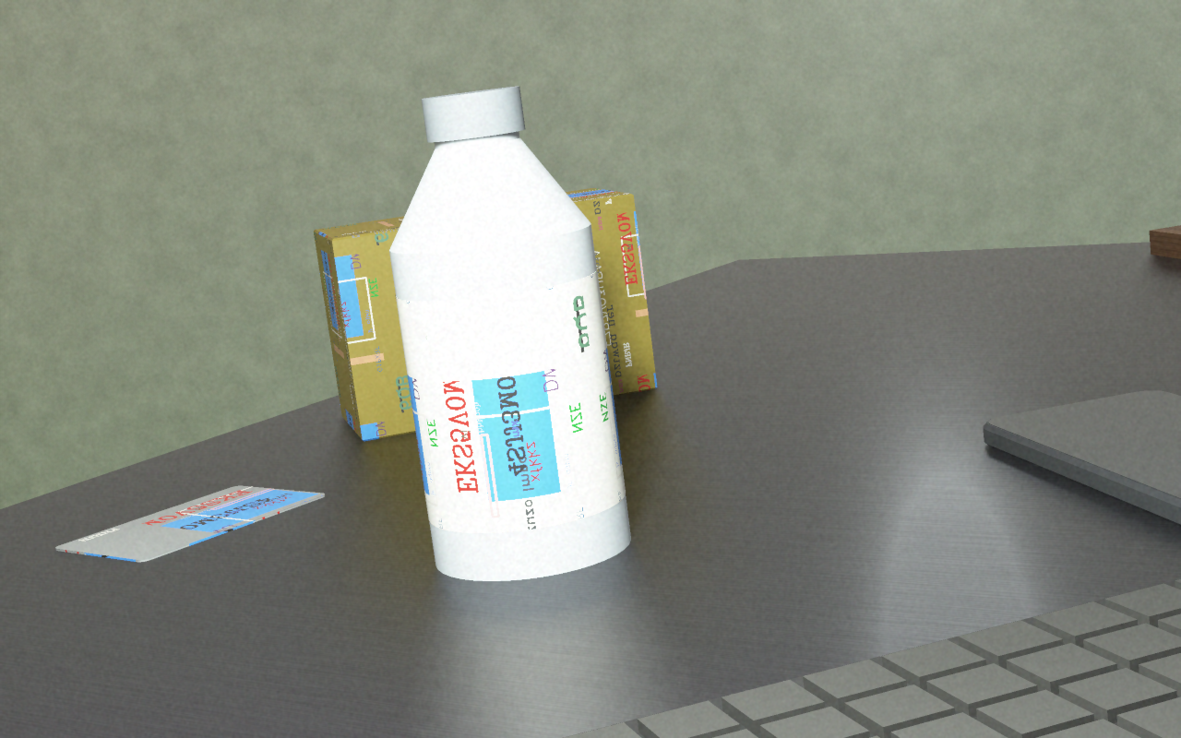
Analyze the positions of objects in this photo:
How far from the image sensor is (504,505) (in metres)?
0.537

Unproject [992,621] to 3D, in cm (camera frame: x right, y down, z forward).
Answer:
(10.1, 6.3, 45.3)

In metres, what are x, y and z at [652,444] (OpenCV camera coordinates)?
(0.024, 0.029, 0.699)

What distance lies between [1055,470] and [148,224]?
354.1 cm

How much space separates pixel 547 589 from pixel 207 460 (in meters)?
0.294

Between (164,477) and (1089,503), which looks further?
(164,477)

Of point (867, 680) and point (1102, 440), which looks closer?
point (867, 680)

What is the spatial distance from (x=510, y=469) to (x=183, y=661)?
10.8 cm

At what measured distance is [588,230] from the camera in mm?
546

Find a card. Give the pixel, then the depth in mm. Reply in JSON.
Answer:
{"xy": [188, 523], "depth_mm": 663}

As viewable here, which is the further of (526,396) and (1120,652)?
(526,396)

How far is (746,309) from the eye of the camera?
3.279ft

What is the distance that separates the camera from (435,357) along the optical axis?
536 millimetres

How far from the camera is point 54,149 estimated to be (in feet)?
12.885

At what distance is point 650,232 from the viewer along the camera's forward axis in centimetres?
372.5

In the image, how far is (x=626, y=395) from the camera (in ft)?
2.630

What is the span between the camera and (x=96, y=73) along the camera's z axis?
3.876 meters

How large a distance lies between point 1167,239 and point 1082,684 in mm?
679
